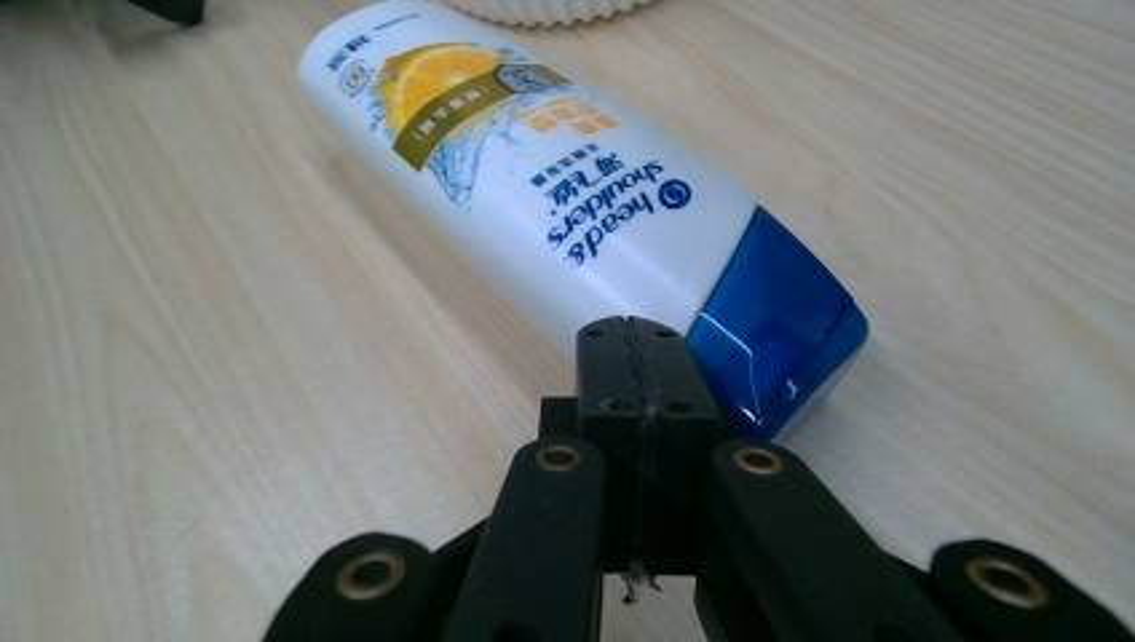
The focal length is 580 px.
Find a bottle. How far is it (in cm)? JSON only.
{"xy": [600, 223], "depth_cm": 12.2}
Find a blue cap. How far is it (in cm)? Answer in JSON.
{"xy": [777, 330], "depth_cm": 9.2}
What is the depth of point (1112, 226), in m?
0.142
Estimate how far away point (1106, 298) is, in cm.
13.3
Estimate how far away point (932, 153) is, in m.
0.161
